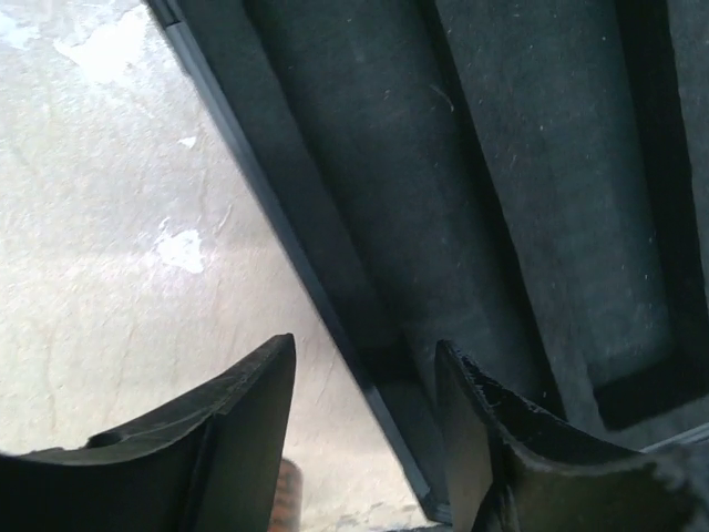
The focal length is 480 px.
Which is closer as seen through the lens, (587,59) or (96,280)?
(587,59)

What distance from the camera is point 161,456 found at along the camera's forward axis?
0.06m

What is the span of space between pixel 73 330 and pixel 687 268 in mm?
225

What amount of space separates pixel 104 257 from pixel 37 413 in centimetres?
8.5

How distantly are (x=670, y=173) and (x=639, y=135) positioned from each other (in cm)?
1.5

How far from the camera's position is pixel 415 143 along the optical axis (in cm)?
14.1

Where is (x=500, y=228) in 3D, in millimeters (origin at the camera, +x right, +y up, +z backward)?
(45, 11, -143)

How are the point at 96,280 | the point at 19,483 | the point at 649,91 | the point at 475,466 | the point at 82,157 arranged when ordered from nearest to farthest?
1. the point at 19,483
2. the point at 475,466
3. the point at 649,91
4. the point at 82,157
5. the point at 96,280

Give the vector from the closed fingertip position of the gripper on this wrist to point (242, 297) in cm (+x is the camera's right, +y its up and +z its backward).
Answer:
(-4.8, 1.2, -4.8)

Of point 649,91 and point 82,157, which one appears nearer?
point 649,91

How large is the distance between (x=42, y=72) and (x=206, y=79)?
6.8 cm

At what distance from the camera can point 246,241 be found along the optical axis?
0.19m

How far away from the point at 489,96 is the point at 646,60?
1.70 inches

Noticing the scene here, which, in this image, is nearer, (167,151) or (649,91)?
(649,91)

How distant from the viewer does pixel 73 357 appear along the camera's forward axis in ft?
0.66

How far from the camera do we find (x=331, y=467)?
24.5 centimetres

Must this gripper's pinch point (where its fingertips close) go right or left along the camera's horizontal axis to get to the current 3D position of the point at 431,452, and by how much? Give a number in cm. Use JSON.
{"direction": "right", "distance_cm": 2.3}

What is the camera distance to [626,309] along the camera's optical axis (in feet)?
0.53

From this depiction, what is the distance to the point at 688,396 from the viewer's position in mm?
158

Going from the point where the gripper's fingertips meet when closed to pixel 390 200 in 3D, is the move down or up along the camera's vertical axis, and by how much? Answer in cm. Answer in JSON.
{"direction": "up", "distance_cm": 4.5}

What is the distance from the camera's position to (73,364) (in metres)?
0.20

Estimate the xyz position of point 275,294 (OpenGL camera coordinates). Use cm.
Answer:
(-3.2, -1.1, -19.7)

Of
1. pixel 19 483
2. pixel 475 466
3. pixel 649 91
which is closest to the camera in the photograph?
pixel 19 483

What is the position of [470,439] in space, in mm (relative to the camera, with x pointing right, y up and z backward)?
(21, -31, -85)

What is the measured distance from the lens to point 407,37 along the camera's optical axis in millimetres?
130

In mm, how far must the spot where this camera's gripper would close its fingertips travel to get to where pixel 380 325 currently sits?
8

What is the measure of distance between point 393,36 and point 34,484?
0.412 feet
